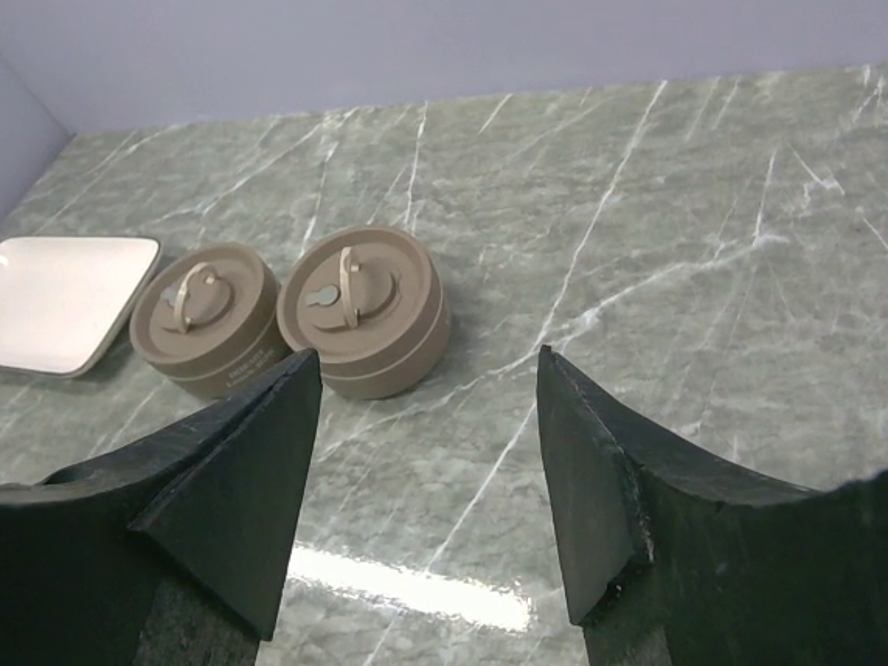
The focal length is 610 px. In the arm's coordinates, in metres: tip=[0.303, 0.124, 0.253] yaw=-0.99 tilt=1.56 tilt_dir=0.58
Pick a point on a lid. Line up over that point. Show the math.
Lid: at (208, 305)
Where the gripper would land: (572, 596)
Gap right in the picture ~ -0.240 m
Gap up in the picture ~ 0.203 m
Picture right, in the arm's axes = (cos(yaw), sin(yaw)) = (cos(-0.99), sin(-0.99)) = (0.549, -0.836)
Picture up, in the arm's axes = (-sin(yaw), cos(yaw)) = (0.836, 0.549)
Move = gap right * picture right + gap up * picture up = -0.240 * (0.549, -0.836) + 0.203 * (0.836, 0.549) = (0.038, 0.312) m
New position = tip + move = (0.303, 0.124) + (0.038, 0.312) = (0.341, 0.436) m
Length of the move = sqrt(0.038**2 + 0.312**2) = 0.314 m
Already lined up (within 0.02 m)? 0.314 >= 0.02, so no
